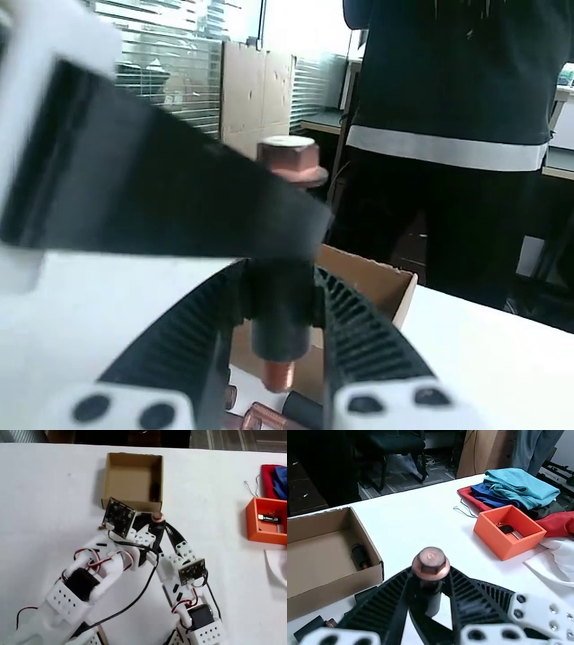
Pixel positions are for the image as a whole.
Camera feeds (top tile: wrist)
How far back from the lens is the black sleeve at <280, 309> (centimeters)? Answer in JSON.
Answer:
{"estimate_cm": 12.7}
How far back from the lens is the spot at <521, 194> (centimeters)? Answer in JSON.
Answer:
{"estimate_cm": 74.0}
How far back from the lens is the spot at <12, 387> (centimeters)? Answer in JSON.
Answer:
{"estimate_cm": 27.6}
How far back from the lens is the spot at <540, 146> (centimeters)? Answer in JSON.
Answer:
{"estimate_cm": 71.6}
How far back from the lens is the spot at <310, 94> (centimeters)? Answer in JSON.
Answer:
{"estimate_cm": 154.7}
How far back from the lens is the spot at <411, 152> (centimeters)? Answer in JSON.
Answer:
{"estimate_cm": 75.0}
